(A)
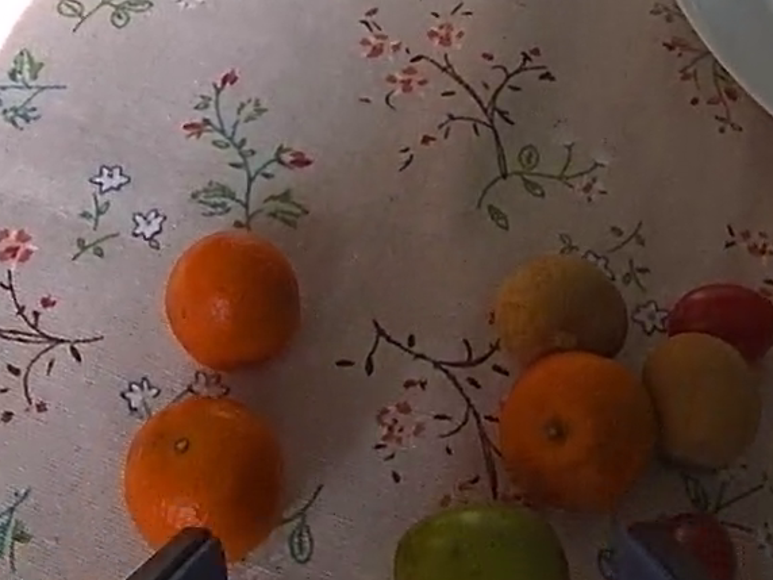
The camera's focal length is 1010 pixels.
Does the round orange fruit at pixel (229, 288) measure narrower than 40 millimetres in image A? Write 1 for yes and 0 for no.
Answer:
1
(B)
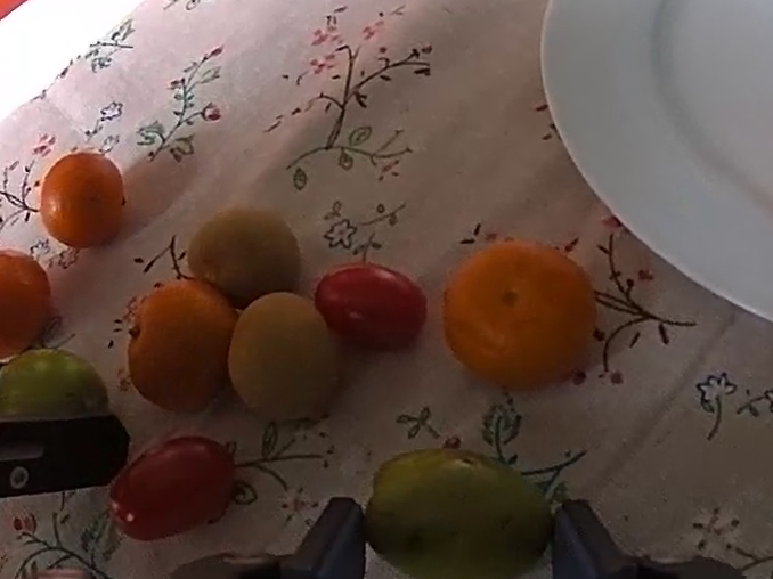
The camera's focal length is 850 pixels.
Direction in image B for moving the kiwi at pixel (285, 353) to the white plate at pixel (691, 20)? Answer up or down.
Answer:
up
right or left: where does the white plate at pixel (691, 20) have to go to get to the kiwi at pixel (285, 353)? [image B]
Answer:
left
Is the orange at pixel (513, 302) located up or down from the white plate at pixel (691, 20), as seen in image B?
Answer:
down
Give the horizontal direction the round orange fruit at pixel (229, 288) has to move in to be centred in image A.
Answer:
right
